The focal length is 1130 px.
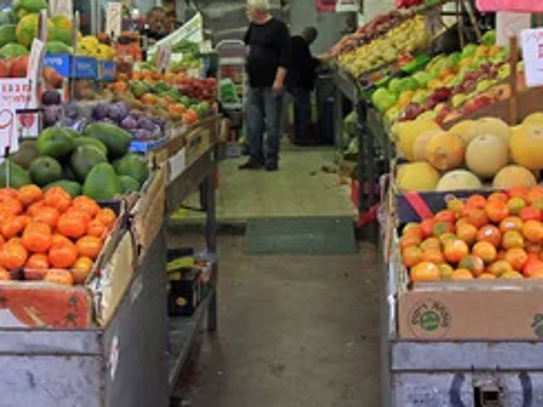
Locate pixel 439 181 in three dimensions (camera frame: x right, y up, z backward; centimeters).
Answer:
(70, 10, -480)

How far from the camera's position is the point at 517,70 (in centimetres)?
555

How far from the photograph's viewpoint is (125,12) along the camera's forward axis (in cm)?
1773

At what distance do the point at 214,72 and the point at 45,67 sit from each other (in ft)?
34.5

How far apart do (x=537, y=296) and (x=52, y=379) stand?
1.49 metres

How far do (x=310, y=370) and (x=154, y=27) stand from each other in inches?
479

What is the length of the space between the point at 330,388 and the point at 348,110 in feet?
36.0

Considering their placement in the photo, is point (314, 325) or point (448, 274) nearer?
point (448, 274)

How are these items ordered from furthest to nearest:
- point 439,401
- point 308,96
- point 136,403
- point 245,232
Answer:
point 308,96 → point 245,232 → point 136,403 → point 439,401

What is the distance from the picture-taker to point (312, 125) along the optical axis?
18.4 m

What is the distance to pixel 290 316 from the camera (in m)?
7.62

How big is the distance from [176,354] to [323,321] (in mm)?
1864

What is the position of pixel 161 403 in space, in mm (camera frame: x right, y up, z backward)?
(-467, -842, -4778)

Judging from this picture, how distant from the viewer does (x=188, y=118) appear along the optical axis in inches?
284

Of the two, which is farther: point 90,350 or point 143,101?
point 143,101

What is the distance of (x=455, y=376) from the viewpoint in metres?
3.44

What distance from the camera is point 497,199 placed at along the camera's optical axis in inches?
159

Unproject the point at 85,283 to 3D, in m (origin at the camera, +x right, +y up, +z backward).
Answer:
(-0.59, -0.25, -3.55)

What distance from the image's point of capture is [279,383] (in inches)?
244

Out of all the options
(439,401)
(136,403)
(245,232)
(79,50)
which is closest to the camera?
(439,401)

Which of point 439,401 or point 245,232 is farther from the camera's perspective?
point 245,232

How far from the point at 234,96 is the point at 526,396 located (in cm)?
1341

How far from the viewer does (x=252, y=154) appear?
14.5 m
